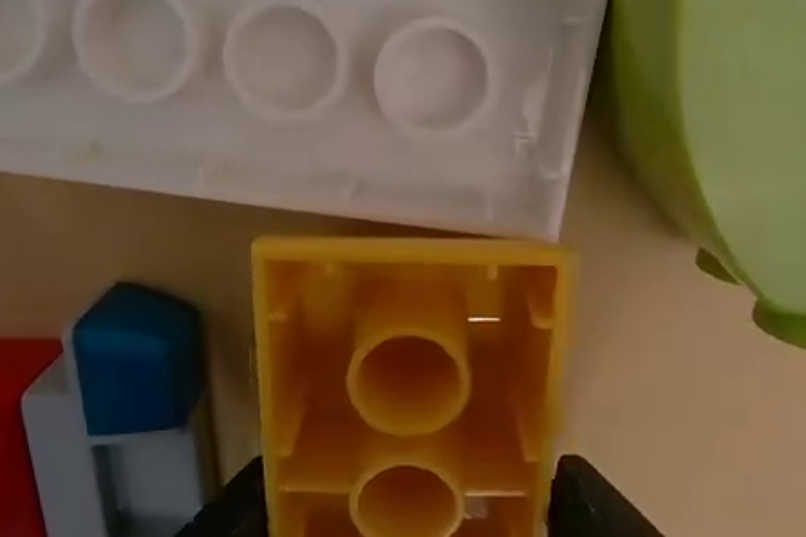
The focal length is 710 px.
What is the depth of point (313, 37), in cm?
7.7
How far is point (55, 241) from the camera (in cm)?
9.6
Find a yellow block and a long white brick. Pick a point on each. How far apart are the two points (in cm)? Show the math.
Yellow block: at (409, 471), depth ≈ 8.7 cm
Long white brick: at (199, 145), depth ≈ 8.1 cm
Offset in the image plane ≈ 4.6 cm
Depth offset = 8.7 - 8.1 = 0.6 cm
Straight-line distance = √(offset in the image plane² + depth offset²) = √(4.6² + 0.6²) = 4.6 cm
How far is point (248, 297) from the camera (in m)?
0.099
